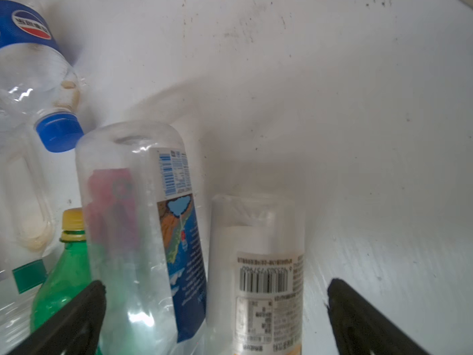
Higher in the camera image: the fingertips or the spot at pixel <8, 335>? The fingertips are higher in the camera image.
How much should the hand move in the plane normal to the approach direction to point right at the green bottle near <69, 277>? Move 105 mm left and 51 mm down.
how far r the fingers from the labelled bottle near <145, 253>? Estimated at 58 mm.
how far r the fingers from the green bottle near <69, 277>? Estimated at 126 mm.
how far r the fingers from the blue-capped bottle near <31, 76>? Estimated at 208 mm.
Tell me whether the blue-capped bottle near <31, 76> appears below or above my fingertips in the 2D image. In the 2D image, the blue-capped bottle near <31, 76> is above the fingertips.
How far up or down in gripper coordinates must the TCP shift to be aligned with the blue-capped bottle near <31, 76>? Move the gripper 68 mm up.
